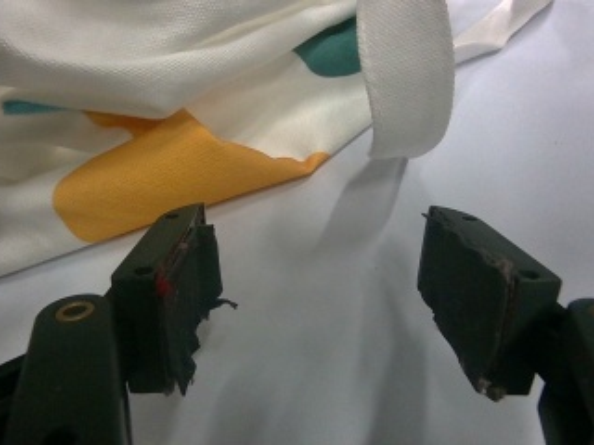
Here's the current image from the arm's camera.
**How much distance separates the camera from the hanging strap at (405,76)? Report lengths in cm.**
~10.2 centimeters

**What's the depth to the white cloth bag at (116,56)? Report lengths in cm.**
~10.8 centimeters

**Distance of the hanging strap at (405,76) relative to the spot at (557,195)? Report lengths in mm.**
~88 millimeters

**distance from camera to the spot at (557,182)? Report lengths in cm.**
~15.5 centimeters

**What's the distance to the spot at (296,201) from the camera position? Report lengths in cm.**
~15.5 centimeters

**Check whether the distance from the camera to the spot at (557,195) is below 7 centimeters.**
no

